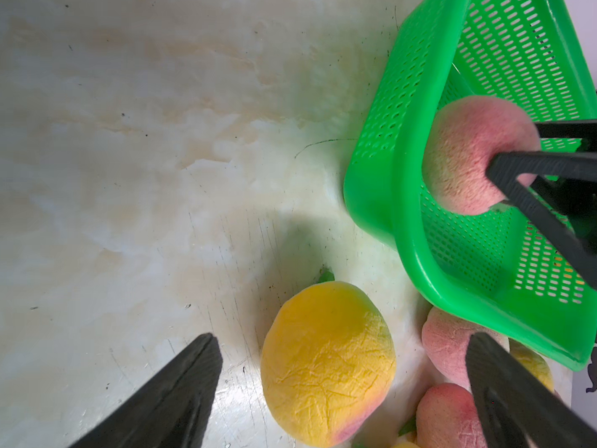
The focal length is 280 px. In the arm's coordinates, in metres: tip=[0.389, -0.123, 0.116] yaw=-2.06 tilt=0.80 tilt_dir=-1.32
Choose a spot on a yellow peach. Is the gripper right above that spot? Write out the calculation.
Yellow peach: at (325, 364)
Where the gripper would land: (239, 284)
Offset right in the picture ~ 0.020 m
Offset up in the picture ~ -0.025 m
Picture right, in the arm's axes = (cos(yaw), sin(yaw)) = (cos(-2.06), sin(-2.06)) = (-0.470, -0.883)
Picture up, in the arm's axes = (-sin(yaw), cos(yaw)) = (0.883, -0.470)
Move = offset right * picture right + offset up * picture up = 0.020 * (-0.470, -0.883) + (-0.025) * (0.883, -0.470) = (-0.031, -0.006) m
Target = tip + move = (0.389, -0.123) + (-0.031, -0.006) = (0.358, -0.129) m
Distance to move = sqrt((-0.031)**2 + (-0.006)**2) = 0.032 m
Lined up (within 0.02 m)? 0.032 >= 0.02, so no
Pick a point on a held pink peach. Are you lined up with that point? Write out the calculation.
Held pink peach: at (470, 153)
Where the gripper would land: (239, 284)
Offset right in the picture ~ 0.103 m
Offset up in the picture ~ 0.073 m
Picture right, in the arm's axes = (cos(yaw), sin(yaw)) = (cos(-2.06), sin(-2.06)) = (-0.470, -0.883)
Picture up, in the arm's axes = (-sin(yaw), cos(yaw)) = (0.883, -0.470)
Move = offset right * picture right + offset up * picture up = 0.103 * (-0.470, -0.883) + 0.073 * (0.883, -0.470) = (0.016, -0.125) m
Target = tip + move = (0.389, -0.123) + (0.016, -0.125) = (0.405, -0.248) m
Distance to move = sqrt(0.016**2 + (-0.125)**2) = 0.126 m
Lined up (within 0.02 m)? 0.126 >= 0.02, so no
